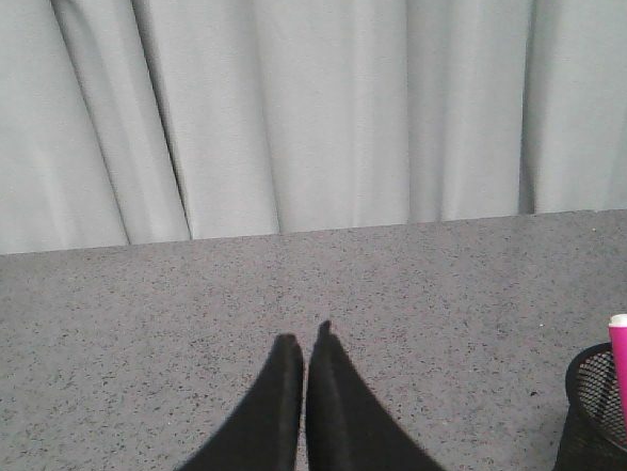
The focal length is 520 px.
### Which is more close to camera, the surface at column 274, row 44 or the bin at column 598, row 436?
For the surface at column 274, row 44 versus the bin at column 598, row 436, closer to the camera is the bin at column 598, row 436.

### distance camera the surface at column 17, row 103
The depth of the surface at column 17, row 103 is 20.7 in.

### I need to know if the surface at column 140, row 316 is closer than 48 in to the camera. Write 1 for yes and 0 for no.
1

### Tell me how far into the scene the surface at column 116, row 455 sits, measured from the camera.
The depth of the surface at column 116, row 455 is 14.5 in.

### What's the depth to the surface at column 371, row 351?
From where the picture was taken, the surface at column 371, row 351 is about 17.5 in away.

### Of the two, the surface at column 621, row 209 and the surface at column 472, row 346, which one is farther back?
Comparing the surface at column 621, row 209 with the surface at column 472, row 346, the object at greater depth is the surface at column 621, row 209.

